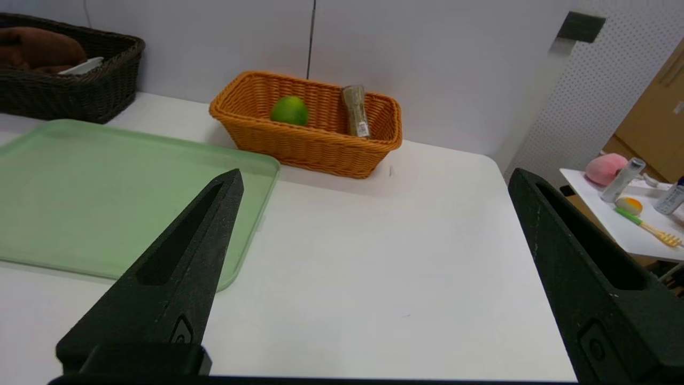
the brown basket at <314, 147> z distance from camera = 53.3 centimetres
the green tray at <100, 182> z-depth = 47.6 centimetres
